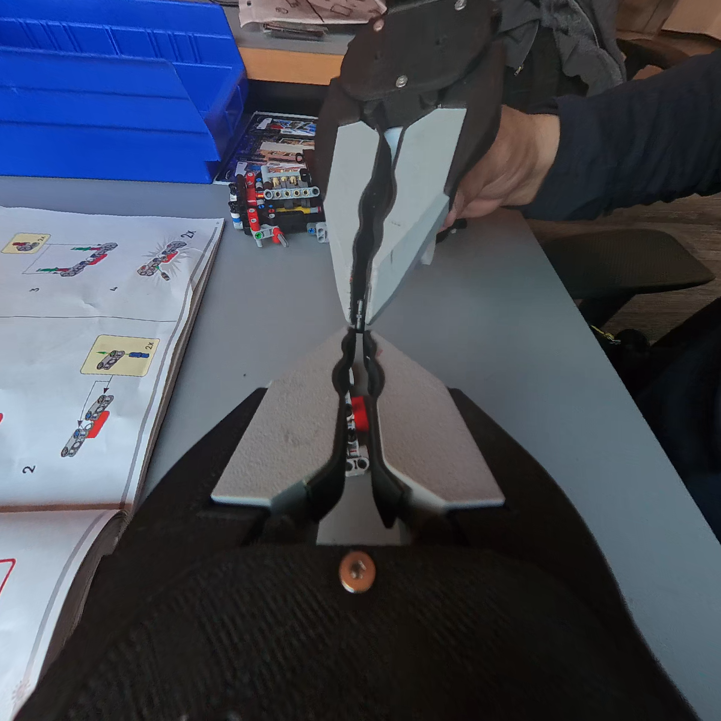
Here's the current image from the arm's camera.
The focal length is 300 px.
What's the z-distance of the bins at pixel <109, 89> from the camera?
The bins at pixel <109, 89> sits about 9.8 inches away.
What's the distance to the plain grey table at pixel <487, 351> from the camera position?
Close to 9.0 inches.
Point <630, 240> is further than point <36, 479> by how much?
The gap is 8.3 inches.
Need the farther of point <709, 185> and point <73, 310> from the camera.
point <709, 185>
What distance separates the instruction booklet at pixel <97, 331> from the camera?
The instruction booklet at pixel <97, 331> sits about 8.0 inches away.
What's the depth of point <104, 463> in this frame?
Point <104, 463> sits about 6.4 inches away.
